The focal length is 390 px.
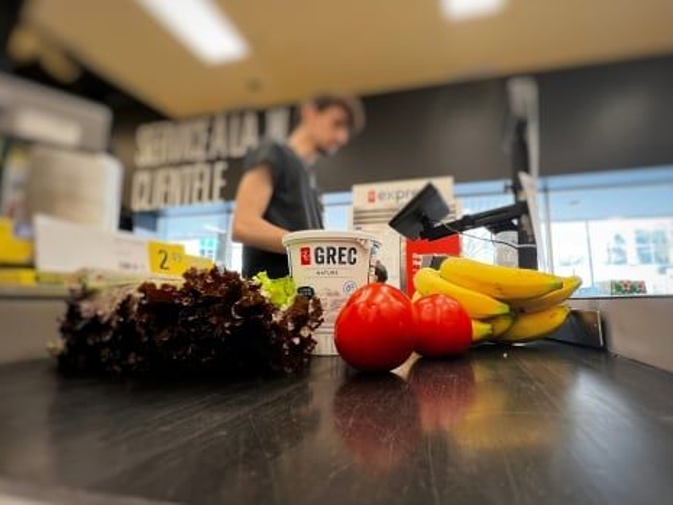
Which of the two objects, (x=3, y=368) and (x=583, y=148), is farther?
(x=583, y=148)

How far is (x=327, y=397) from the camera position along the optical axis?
357 millimetres

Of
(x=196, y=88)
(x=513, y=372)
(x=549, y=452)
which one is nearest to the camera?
(x=549, y=452)

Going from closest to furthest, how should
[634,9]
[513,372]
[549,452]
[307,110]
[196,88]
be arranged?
[549,452] → [513,372] → [307,110] → [634,9] → [196,88]

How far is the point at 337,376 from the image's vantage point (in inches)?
18.4

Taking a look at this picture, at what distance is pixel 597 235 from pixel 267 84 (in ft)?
8.00

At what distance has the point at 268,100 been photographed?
112 inches

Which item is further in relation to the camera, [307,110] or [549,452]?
[307,110]

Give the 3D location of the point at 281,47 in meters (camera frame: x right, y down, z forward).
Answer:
(-0.32, -1.22, 2.38)

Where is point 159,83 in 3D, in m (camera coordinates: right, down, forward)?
(-1.13, -1.10, 2.68)

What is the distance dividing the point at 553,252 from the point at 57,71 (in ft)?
6.43

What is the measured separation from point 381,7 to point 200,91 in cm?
137

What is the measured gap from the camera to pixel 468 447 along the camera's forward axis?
208 millimetres

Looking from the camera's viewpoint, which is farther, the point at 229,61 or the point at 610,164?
the point at 229,61

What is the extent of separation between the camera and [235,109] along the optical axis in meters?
2.87

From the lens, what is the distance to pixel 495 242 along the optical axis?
82 cm

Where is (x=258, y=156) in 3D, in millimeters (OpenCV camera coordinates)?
(-188, -235, 995)

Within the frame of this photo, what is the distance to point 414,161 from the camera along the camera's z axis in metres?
2.41

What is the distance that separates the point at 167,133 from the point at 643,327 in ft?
9.28

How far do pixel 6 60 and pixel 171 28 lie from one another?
3.56 feet

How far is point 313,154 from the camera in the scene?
1360 millimetres

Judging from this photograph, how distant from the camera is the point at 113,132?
101 inches

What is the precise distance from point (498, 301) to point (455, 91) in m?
2.14
